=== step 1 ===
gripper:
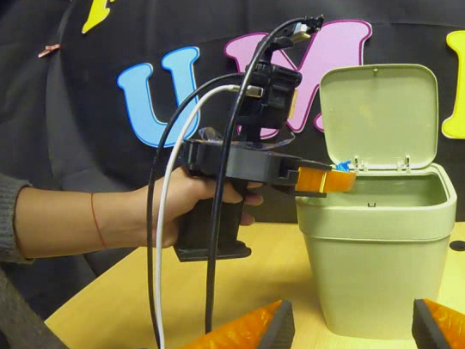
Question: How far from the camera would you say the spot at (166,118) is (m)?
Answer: 0.779 m

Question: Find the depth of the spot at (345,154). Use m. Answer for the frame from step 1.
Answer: 0.442 m

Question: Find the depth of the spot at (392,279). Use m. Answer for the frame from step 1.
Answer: 0.267 m

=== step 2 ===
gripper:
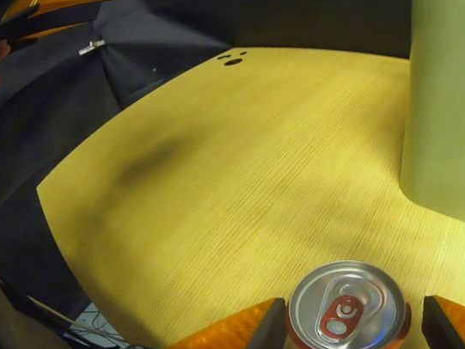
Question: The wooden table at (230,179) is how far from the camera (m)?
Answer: 0.339 m

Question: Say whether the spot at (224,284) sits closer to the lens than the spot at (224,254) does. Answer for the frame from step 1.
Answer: nope

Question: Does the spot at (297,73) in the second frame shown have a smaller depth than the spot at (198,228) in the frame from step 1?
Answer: nope

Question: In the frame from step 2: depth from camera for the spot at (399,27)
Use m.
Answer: 0.420 m

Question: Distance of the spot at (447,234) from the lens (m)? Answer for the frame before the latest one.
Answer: 0.216 m

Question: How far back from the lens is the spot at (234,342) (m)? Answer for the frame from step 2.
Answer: 0.101 m

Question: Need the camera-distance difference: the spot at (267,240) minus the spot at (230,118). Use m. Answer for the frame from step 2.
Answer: -0.204 m

